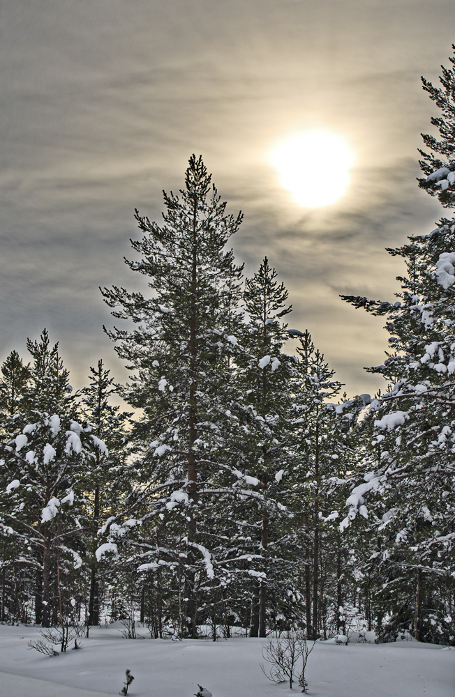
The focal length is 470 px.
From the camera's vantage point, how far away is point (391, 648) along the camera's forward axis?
10492 millimetres

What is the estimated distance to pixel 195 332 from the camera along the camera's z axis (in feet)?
51.4

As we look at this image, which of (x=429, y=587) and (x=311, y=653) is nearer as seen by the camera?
(x=311, y=653)

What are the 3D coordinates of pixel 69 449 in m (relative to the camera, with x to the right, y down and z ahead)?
(-5.56, 3.55, 16.55)

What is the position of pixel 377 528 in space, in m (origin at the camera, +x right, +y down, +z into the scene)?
(3.50, 4.22, 11.00)

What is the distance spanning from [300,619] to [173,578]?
6.70 metres

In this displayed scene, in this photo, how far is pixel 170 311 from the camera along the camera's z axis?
1570 centimetres

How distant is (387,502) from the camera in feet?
39.8

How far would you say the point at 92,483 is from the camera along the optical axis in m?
17.5

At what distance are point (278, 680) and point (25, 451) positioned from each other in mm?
13022

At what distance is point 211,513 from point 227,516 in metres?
0.63

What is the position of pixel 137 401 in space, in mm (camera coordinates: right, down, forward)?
(-2906, 1694, 15117)

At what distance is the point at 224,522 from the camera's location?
56.3ft

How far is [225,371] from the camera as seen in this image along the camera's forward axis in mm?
15445

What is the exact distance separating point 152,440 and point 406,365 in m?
8.25

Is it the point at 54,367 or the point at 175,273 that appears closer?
the point at 175,273

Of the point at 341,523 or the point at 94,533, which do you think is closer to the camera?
the point at 341,523

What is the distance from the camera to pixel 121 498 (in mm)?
15750

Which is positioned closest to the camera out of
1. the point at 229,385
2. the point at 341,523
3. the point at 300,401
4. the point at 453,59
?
the point at 341,523

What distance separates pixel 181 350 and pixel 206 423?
97.1 inches

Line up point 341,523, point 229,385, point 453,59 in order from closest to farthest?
point 341,523, point 453,59, point 229,385

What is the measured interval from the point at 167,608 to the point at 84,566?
11.2 ft

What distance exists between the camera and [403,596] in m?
16.6
